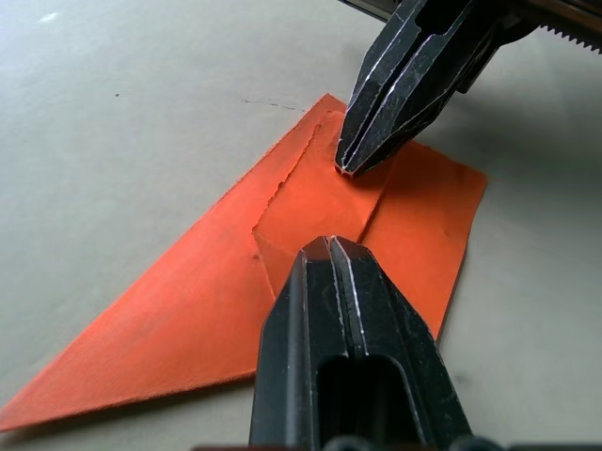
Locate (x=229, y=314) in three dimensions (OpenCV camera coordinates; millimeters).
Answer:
(-17, 21, 88)

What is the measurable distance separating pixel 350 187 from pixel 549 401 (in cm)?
8.0

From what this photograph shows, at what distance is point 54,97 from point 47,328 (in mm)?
82

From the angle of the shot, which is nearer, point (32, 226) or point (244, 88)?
point (32, 226)

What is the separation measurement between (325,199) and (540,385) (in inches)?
3.05

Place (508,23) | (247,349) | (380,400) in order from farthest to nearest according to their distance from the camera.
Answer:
(508,23)
(247,349)
(380,400)

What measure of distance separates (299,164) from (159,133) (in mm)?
47

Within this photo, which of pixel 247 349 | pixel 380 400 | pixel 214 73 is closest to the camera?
pixel 380 400

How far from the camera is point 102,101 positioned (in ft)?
0.412

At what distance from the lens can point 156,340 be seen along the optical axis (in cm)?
8.2

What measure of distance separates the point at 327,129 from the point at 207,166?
0.047 metres

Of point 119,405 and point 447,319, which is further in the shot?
point 447,319

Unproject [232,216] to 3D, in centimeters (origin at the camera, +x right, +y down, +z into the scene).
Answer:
(-2.0, -0.2, 10.6)

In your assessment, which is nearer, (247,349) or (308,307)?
(308,307)

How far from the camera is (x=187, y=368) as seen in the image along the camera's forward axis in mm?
80

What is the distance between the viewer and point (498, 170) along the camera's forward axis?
5.58 inches

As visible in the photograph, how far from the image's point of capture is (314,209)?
110 millimetres

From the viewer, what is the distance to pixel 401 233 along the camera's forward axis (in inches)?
4.58

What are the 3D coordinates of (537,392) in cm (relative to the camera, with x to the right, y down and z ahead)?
(6.2, 4.4, 9.6)

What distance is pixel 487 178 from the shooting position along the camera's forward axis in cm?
13.8

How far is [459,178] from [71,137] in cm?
13.1

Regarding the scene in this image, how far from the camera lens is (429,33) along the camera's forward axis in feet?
0.378

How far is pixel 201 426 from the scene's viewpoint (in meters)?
0.076
